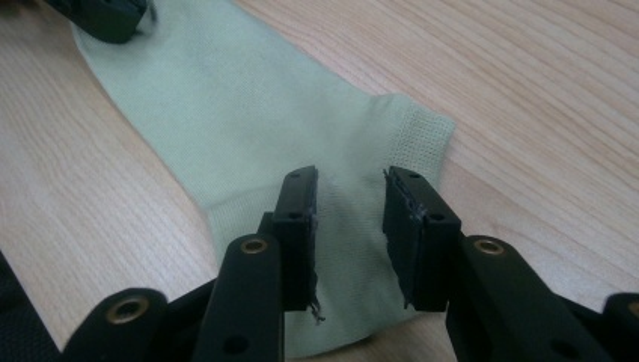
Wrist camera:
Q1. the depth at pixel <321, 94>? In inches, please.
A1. around 4.6 inches

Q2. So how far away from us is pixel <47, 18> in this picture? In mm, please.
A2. around 156 millimeters

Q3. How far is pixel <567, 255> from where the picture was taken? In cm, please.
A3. around 10.7 centimeters

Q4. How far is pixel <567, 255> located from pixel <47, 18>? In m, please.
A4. around 0.240 meters

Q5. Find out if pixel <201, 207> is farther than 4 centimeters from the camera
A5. yes

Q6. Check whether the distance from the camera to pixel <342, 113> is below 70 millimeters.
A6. no

